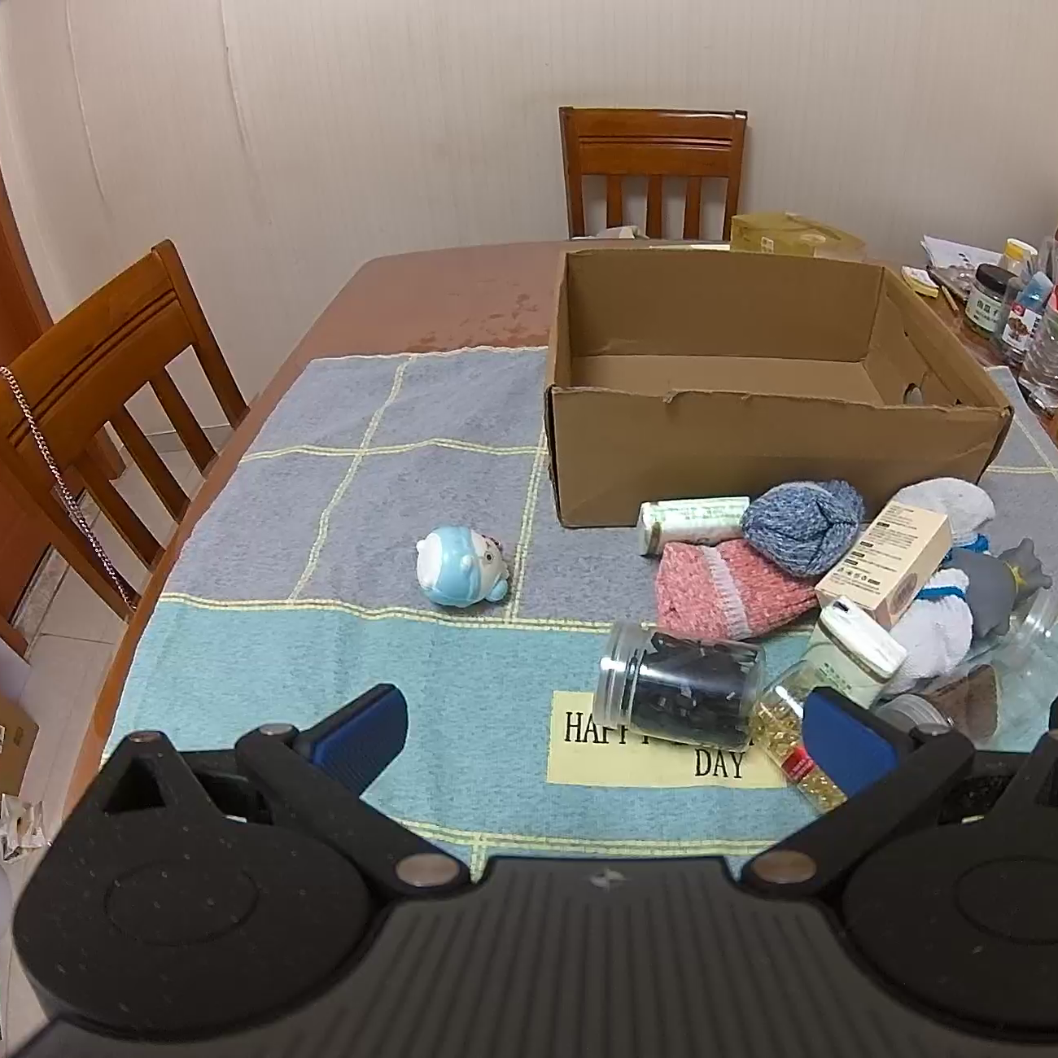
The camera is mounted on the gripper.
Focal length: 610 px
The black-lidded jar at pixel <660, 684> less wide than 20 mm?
No.
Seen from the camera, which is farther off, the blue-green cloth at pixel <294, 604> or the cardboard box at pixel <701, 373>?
The cardboard box.
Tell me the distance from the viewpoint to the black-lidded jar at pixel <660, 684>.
26.7 cm.
